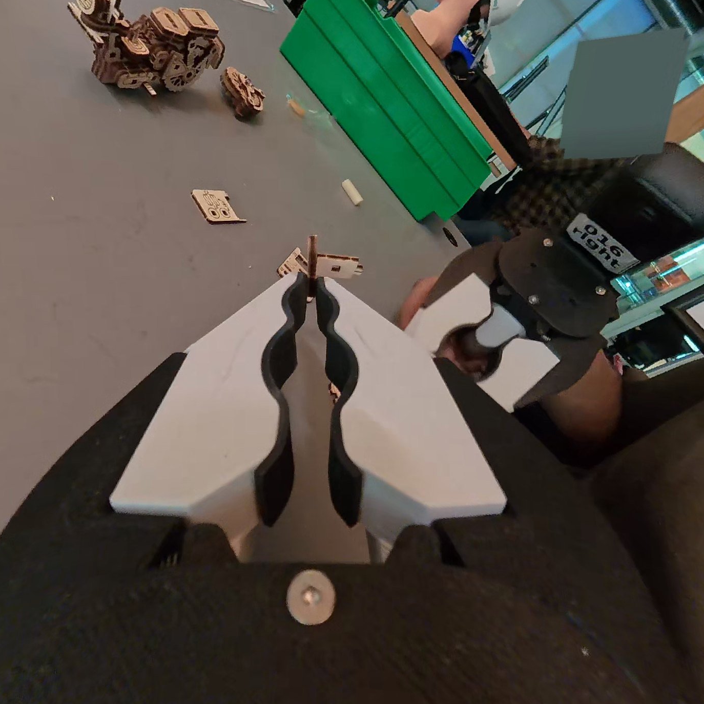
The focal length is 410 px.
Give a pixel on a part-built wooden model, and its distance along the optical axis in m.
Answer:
(145, 47), 0.199 m

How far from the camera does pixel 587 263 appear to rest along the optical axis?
0.850ft

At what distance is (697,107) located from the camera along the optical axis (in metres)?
2.191

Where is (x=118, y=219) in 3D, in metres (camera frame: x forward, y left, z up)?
(0.174, 0.107, 0.061)

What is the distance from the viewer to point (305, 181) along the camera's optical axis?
335 mm

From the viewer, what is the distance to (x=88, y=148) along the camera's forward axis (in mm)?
179

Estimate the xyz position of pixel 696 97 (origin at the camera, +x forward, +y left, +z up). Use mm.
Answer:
(2179, -1765, 1339)

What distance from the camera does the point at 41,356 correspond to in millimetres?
128

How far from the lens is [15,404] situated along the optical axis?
0.384 feet

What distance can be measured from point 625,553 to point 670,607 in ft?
0.644

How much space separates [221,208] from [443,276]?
0.449 feet

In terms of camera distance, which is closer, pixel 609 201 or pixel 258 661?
pixel 258 661

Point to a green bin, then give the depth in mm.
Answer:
(385, 106), 448 mm

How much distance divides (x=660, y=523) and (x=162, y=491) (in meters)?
0.272

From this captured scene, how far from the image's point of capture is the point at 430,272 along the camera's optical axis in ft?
1.506

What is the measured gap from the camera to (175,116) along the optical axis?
0.241m

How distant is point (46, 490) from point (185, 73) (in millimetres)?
267

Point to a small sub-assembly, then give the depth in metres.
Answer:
[243, 92], 0.292 metres

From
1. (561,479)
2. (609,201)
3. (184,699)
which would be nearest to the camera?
(184,699)

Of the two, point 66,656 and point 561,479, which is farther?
point 561,479
